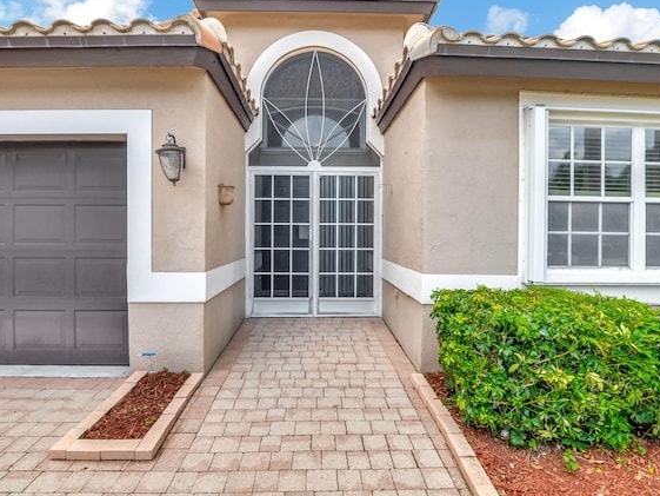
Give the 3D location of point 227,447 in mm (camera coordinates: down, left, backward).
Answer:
(1751, 904, -3261)

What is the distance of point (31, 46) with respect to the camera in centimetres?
416

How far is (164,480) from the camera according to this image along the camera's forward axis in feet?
9.37

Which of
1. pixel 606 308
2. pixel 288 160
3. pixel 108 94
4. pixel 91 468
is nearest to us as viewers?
pixel 91 468

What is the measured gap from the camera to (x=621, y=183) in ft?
16.6

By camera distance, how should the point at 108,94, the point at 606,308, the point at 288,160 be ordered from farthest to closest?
1. the point at 288,160
2. the point at 108,94
3. the point at 606,308

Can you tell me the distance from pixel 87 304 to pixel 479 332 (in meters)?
4.82

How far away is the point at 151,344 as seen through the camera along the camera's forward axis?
4.55 m

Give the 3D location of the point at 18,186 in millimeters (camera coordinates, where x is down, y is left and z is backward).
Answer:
(-822, 4192, -4874)

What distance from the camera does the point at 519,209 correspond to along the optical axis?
15.8 feet

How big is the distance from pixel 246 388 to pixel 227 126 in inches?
151

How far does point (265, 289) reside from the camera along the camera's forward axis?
7.60 meters

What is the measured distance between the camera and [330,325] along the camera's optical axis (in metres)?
6.90

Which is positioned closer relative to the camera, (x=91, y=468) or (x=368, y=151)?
(x=91, y=468)

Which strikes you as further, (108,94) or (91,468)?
(108,94)

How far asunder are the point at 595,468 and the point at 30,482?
4414 mm

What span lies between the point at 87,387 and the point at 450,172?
16.7ft

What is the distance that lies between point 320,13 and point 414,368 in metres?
6.96

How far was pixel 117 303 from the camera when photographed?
16.1 feet

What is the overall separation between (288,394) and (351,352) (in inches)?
60.2

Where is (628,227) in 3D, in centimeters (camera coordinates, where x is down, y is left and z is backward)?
(-27, -396, -509)

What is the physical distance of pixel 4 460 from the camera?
3.04m

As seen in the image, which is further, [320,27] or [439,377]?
[320,27]
